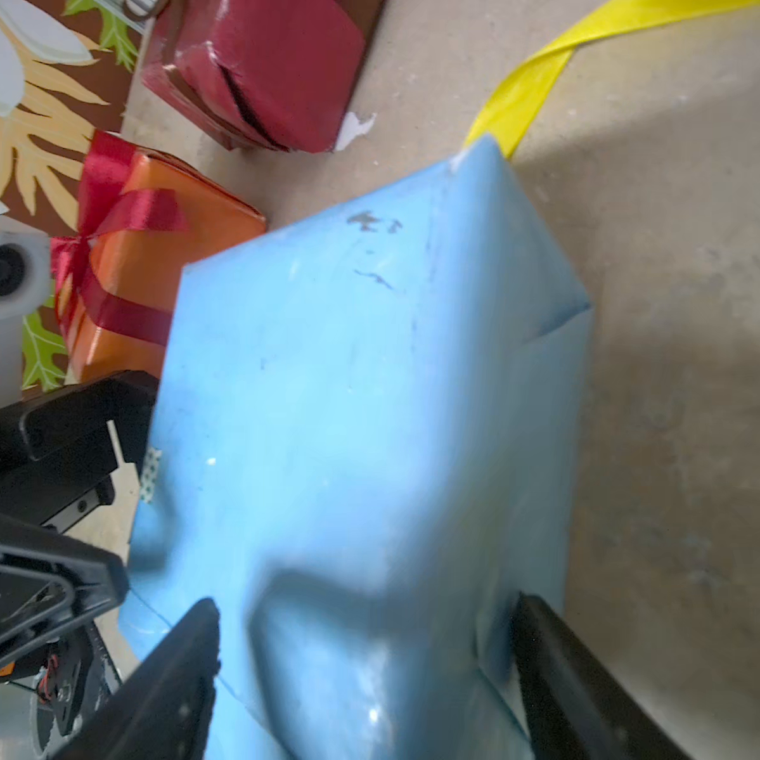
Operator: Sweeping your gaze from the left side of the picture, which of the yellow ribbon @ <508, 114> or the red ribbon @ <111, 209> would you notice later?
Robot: The yellow ribbon.
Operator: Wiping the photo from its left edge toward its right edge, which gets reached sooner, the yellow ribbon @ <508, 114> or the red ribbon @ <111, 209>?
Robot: The red ribbon.
